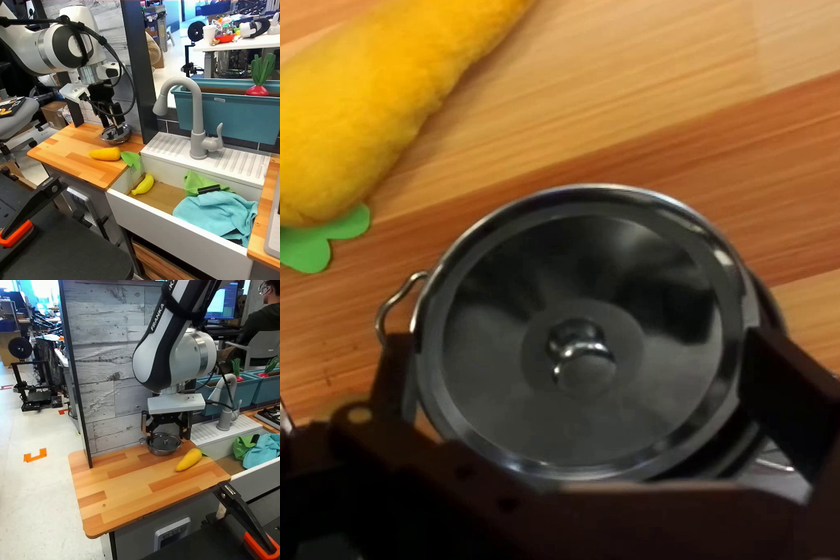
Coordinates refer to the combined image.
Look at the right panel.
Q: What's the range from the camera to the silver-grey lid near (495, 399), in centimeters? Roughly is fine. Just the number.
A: 18
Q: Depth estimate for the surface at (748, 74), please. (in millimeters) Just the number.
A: 187
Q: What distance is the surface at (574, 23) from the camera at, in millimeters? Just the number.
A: 179
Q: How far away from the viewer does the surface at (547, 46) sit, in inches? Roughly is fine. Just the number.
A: 7
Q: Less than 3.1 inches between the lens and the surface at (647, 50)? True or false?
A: false
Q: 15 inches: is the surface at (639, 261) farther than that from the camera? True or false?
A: false
